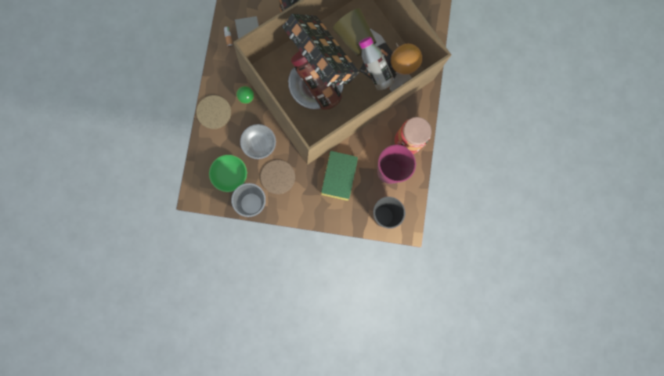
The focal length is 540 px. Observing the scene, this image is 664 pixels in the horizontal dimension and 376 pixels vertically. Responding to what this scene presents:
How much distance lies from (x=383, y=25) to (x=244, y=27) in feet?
1.19

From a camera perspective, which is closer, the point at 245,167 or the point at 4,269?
the point at 245,167

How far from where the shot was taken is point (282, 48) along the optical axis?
1.40 metres

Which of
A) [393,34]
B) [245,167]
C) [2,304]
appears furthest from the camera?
[2,304]

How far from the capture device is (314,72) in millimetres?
1265

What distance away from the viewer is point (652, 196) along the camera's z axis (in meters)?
2.19

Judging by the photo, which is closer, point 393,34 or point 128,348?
point 393,34

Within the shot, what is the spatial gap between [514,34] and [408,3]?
1.15m

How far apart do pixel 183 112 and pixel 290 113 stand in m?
0.88

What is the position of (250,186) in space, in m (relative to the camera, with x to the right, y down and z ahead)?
(-0.192, -0.003, 1.287)

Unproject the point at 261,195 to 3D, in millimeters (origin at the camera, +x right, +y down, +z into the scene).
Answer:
(-167, 18, 1295)

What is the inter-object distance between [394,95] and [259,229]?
99.1cm

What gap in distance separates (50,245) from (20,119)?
49.9cm

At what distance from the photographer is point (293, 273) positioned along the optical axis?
2053 mm

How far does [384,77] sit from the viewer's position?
126.1 cm

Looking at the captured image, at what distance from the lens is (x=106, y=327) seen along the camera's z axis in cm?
198.3

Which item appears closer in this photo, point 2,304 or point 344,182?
point 344,182

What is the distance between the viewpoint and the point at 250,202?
4.395ft

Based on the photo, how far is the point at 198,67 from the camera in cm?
214.4

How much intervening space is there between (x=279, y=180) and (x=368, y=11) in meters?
0.51

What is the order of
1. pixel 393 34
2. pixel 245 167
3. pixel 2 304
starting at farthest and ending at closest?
pixel 2 304 → pixel 393 34 → pixel 245 167

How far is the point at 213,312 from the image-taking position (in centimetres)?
201.5

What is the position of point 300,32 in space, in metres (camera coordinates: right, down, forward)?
(-0.071, -0.346, 1.209)
